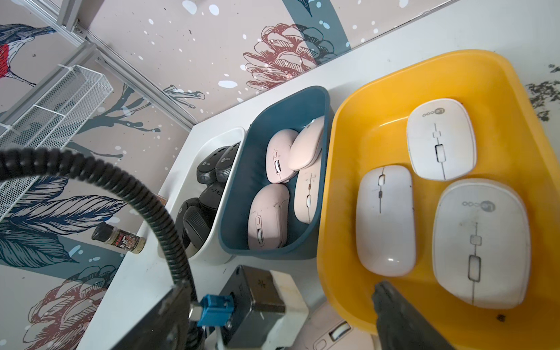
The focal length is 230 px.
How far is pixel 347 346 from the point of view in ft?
0.663

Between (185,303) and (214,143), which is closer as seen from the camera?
(185,303)

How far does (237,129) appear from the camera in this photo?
442mm

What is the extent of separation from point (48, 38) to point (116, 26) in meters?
0.166

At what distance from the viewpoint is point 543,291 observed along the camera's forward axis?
157 millimetres

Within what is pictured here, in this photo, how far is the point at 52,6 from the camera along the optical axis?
575 mm

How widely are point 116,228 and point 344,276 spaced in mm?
567

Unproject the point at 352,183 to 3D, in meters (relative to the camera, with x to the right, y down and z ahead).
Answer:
(0.090, 0.009, 0.280)

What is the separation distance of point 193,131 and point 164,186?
206mm

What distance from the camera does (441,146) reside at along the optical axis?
226 mm

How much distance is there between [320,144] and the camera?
1.054 feet

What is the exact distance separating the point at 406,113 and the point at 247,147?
248 millimetres

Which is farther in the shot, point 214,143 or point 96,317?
point 96,317

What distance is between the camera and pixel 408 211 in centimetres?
22.0

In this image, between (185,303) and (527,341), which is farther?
(527,341)

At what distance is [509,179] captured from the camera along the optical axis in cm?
19.8

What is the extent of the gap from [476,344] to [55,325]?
834 mm

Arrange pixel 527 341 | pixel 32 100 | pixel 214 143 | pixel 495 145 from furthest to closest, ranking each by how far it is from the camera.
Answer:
pixel 32 100
pixel 214 143
pixel 495 145
pixel 527 341

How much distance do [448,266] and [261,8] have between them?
0.534 m

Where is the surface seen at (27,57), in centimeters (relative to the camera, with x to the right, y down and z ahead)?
(-63.1, -27.5, 55.8)

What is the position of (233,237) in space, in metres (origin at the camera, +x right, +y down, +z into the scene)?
(-0.066, 0.083, 0.330)

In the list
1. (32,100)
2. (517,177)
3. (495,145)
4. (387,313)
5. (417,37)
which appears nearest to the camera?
(387,313)

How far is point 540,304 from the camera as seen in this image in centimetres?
15.7
